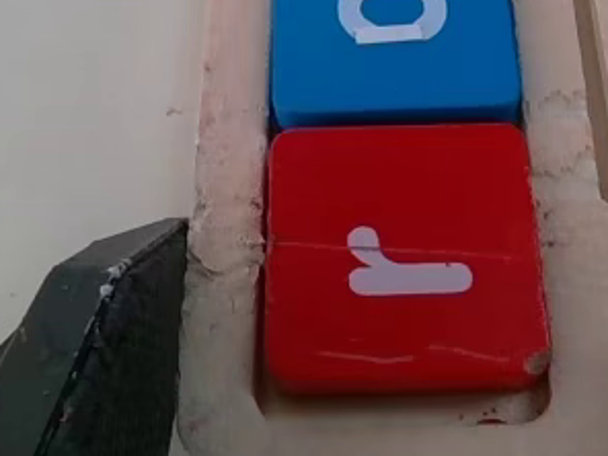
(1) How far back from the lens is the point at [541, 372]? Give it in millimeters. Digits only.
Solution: 87
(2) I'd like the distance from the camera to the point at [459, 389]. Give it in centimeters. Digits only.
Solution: 8.8
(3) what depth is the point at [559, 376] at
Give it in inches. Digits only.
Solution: 3.4
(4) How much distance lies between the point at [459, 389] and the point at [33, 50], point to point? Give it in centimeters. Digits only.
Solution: 7.2
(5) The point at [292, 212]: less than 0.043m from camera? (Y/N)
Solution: N
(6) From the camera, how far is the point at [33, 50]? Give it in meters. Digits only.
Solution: 0.111
